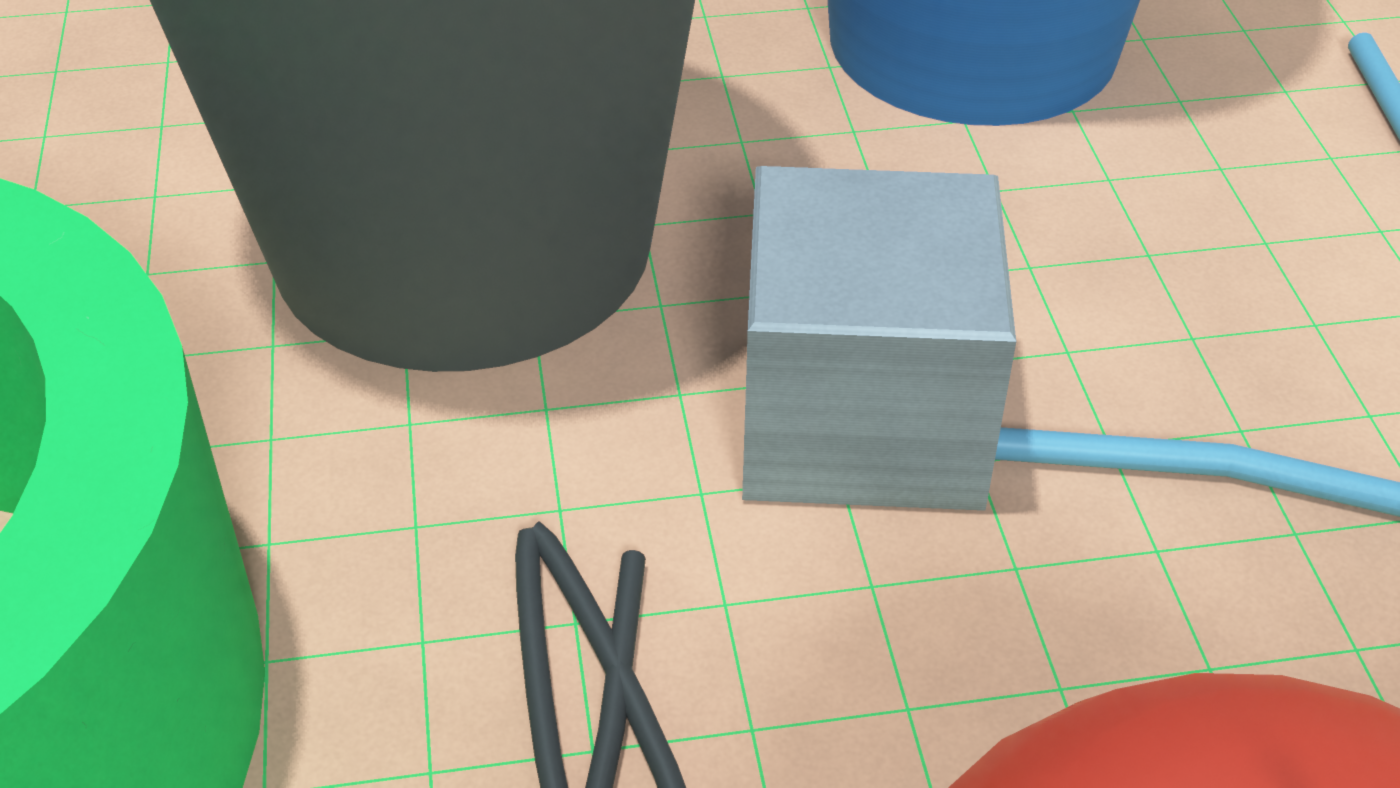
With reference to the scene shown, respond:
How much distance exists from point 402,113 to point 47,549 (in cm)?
7.2

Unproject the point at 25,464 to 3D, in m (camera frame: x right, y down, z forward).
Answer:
(-0.088, 0.009, 0.226)

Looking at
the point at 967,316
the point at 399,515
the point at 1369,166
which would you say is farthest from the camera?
the point at 1369,166

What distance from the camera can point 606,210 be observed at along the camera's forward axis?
244mm

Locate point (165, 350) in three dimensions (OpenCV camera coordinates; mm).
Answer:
(-58, -5, 191)

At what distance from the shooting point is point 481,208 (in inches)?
9.07

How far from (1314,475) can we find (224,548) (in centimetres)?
14.4

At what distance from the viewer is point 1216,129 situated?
0.301 meters

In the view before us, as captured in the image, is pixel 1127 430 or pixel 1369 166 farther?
pixel 1369 166

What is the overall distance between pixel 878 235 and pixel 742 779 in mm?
72

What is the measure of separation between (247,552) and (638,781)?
64mm

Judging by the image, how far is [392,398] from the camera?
253 mm

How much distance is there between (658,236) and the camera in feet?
0.917

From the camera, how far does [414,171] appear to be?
223 mm

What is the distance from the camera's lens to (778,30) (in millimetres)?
322

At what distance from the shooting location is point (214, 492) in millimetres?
196

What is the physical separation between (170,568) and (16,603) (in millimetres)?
17

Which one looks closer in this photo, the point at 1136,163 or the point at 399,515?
the point at 399,515

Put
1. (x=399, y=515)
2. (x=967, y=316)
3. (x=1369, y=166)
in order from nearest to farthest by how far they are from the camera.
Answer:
(x=967, y=316), (x=399, y=515), (x=1369, y=166)

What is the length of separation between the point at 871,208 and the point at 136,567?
10.8 cm

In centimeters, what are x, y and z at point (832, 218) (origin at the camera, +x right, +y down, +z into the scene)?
(1.8, -2.3, 23.1)

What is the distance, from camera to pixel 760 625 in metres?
0.224
